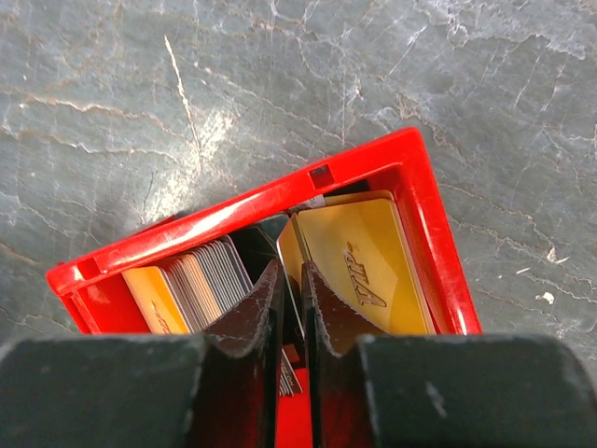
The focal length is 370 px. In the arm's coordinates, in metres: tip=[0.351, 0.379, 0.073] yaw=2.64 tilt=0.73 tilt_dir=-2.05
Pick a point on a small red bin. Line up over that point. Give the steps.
Small red bin: at (420, 207)
Going straight down, the gripper lands at: (292, 254)
Gap right in the picture ≈ 0.045 m
Gap up in the picture ≈ 0.027 m
Picture right, in the arm's axes = (cos(yaw), sin(yaw)) = (cos(2.64), sin(2.64)) = (-0.877, 0.481)
Picture up, in the arm's axes = (-sin(yaw), cos(yaw)) = (-0.481, -0.877)
Move = gap right × picture right + gap up × picture up = 0.045 × (-0.877, 0.481) + 0.027 × (-0.481, -0.877) = (-0.052, -0.002) m
Goal = tip + move = (0.351, 0.379) + (-0.052, -0.002) = (0.299, 0.377) m
Length of the move = √((-0.052)² + (-0.002)²) = 0.052 m
Lined up to begin with (within 0.02 m)? 0.052 ≥ 0.02, so no
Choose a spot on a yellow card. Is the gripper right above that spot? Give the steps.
Yellow card: at (357, 247)
Going straight down, the gripper lands at: (292, 254)
Gap right in the picture ≈ 0.029 m
Gap up in the picture ≈ 0.006 m
Picture right, in the arm's axes = (cos(yaw), sin(yaw)) = (cos(2.64), sin(2.64)) = (-0.877, 0.481)
Picture up, in the arm's axes = (-sin(yaw), cos(yaw)) = (-0.481, -0.877)
Move = gap right × picture right + gap up × picture up = 0.029 × (-0.877, 0.481) + 0.006 × (-0.481, -0.877) = (-0.028, 0.009) m
Goal = tip + move = (0.351, 0.379) + (-0.028, 0.009) = (0.323, 0.388) m
Length of the move = √((-0.028)² + 0.009²) = 0.029 m
Lined up (within 0.02 m)? 0.029 ≥ 0.02, so no
